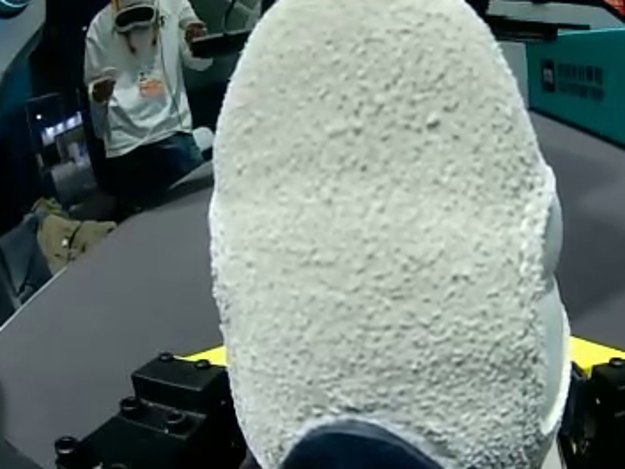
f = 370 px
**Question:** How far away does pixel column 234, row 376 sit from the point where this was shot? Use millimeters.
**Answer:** Roughly 68 millimeters from the viewpoint.

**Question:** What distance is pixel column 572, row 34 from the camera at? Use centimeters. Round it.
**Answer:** I'd estimate 36 centimeters.

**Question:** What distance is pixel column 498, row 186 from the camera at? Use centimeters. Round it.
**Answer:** Depth: 5 centimeters.

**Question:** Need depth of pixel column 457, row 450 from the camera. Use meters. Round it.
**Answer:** Close to 0.05 meters.

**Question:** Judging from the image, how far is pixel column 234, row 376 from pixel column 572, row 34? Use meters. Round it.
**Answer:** roughly 0.55 meters

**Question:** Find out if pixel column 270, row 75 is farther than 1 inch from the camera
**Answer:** Yes

